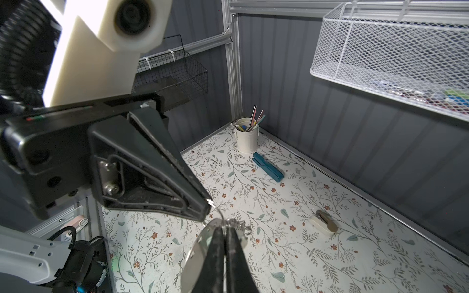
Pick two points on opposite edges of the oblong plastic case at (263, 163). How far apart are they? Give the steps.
Real size ≈ 14.0 cm
Edge pixels: (252, 154), (281, 179)
Size in pixels = √((281 - 252)² + (179 - 154)²) = 38 px
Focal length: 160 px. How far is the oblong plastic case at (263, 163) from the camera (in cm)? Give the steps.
Distance = focal length × real size / size in pixels = 160 × 14.0 / 38 = 58.9 cm
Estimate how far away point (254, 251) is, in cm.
45.9
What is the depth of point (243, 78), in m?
0.80
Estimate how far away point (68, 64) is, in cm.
8.7
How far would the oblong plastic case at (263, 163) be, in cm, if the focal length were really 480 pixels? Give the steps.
Distance = focal length × real size / size in pixels = 480 × 14.0 / 38 = 176.8 cm
